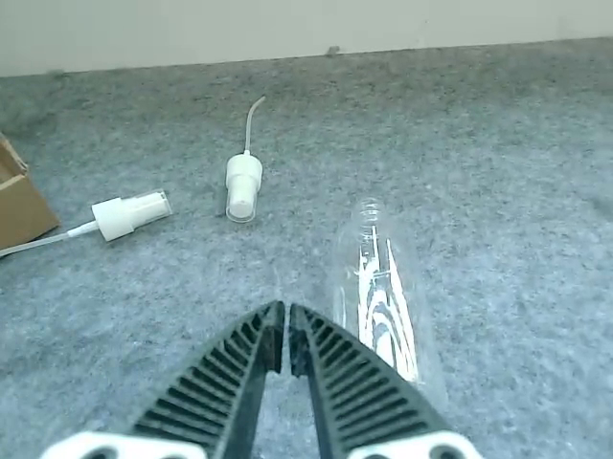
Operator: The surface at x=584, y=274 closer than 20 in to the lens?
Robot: Yes.
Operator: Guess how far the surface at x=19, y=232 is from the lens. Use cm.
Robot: Its depth is about 25.3 cm.
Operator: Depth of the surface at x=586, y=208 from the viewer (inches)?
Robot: The depth is 9.9 in.
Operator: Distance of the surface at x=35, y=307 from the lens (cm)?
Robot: Approximately 23.0 cm.
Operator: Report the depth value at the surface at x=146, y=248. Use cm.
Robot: The camera is 25.3 cm from the surface at x=146, y=248.
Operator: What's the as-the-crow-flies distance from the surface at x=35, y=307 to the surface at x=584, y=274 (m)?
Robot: 0.286 m
